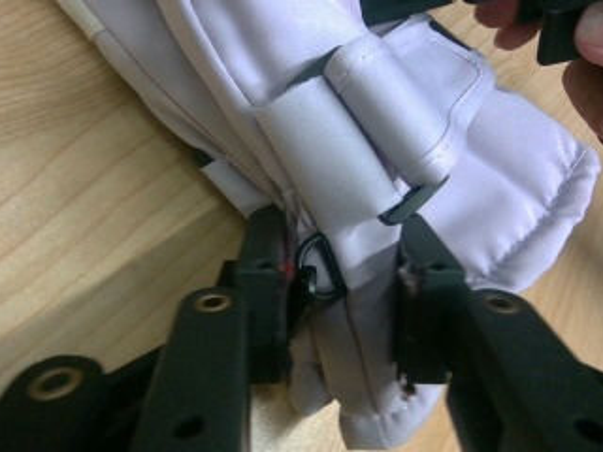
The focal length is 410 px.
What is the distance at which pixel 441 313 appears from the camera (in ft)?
0.252

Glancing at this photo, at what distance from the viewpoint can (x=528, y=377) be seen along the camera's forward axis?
55 millimetres

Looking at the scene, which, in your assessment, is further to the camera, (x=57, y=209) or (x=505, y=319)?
(x=57, y=209)

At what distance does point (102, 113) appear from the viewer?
0.110 metres

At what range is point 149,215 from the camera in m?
0.108

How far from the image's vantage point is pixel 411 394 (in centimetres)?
8.9

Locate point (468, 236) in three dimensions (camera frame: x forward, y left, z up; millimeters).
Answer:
(107, -43, -3)

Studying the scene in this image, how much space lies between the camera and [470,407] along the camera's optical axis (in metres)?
0.069

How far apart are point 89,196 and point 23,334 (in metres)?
0.035

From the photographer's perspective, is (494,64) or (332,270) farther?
(494,64)

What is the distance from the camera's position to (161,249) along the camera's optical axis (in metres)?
0.106

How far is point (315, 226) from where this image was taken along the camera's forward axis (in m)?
0.086

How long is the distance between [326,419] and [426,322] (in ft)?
0.162

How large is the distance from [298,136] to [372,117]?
0.014 meters

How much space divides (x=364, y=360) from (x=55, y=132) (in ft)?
0.306

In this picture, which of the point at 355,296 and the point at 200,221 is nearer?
the point at 355,296

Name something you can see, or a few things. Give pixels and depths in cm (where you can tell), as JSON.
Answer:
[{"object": "strap", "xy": [338, 157], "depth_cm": 7.7}, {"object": "glove", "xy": [460, 161]}, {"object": "small dark ring", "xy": [317, 262]}]

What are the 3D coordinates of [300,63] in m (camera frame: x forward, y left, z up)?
(0.078, 0.000, 0.031)
